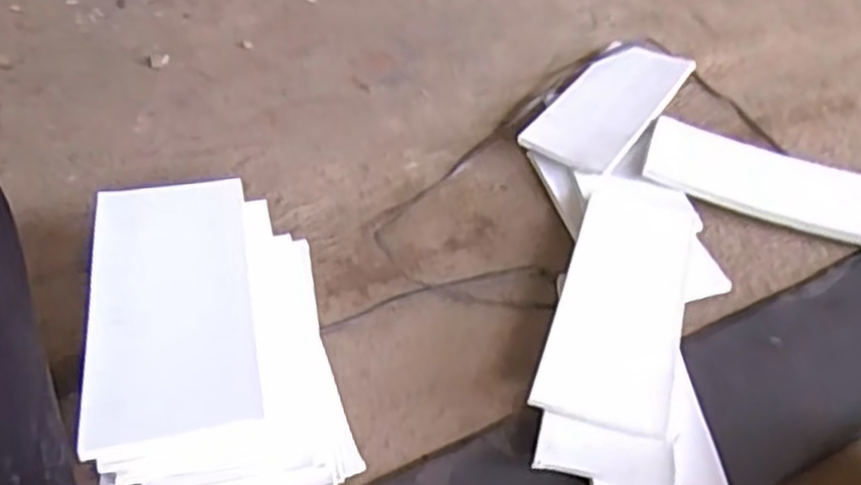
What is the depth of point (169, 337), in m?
0.710
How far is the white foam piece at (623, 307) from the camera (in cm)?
79.8
